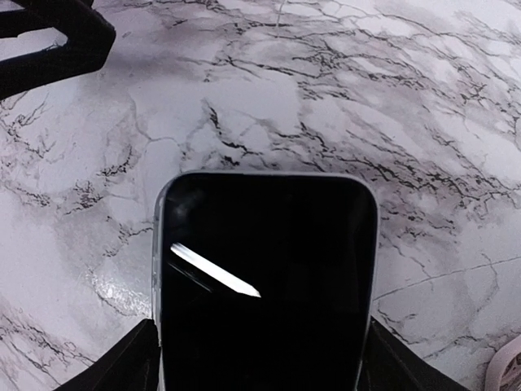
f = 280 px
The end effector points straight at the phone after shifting 0.3 cm right and 1.6 cm up.
